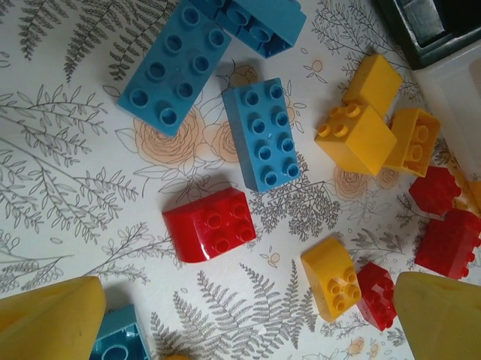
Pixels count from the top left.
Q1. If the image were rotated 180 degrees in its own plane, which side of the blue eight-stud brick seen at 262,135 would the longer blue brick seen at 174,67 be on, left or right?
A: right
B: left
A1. A

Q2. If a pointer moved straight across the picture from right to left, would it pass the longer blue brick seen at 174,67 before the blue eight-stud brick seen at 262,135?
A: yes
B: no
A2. B

